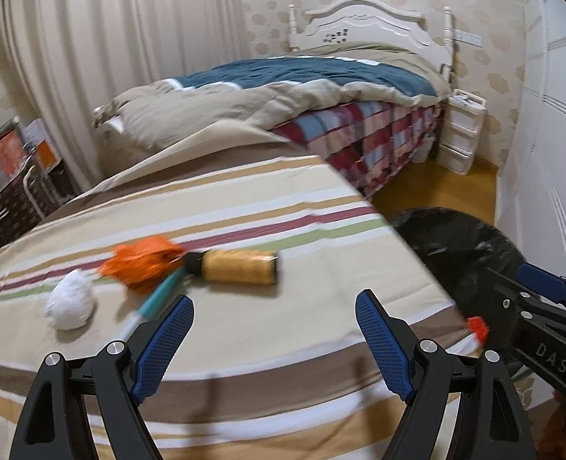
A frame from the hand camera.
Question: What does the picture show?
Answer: Black gripper fingers reach over a striped surface holding a white wad, an orange wad, a teal and white stick-like item and an amber cylinder with dark ends, with a black bin and a bed beyond.

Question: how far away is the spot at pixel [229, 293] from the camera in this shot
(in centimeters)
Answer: 17.3

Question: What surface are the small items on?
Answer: They are on a surface covered with striped cloth in a bedroom.

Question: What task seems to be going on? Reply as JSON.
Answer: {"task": "clearing small items off the striped surface, probably into the black bin"}

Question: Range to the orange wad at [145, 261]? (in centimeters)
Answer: 15.7

